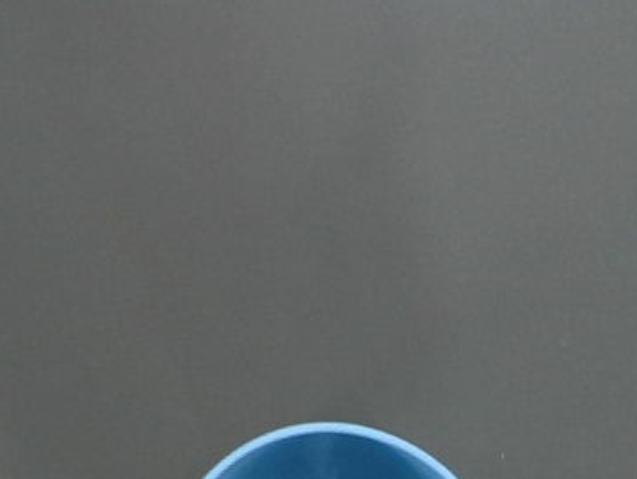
Prompt: Where along the depth axis is the point at column 162, row 333, counting from the camera?
Response: Approx. 27.1 centimetres.

Prompt: depth of the point at column 242, row 426
Response: Approx. 26.8 centimetres.

Prompt: what is distance of the point at column 54, row 319 to the camera
Response: Approx. 27.3 centimetres.

Prompt: Where along the depth axis is the point at column 516, row 180, counting from the camera?
Response: Approx. 27.1 centimetres.

Prompt: What's the depth of the point at column 518, row 155 in this frame?
Response: Approx. 27.2 centimetres.

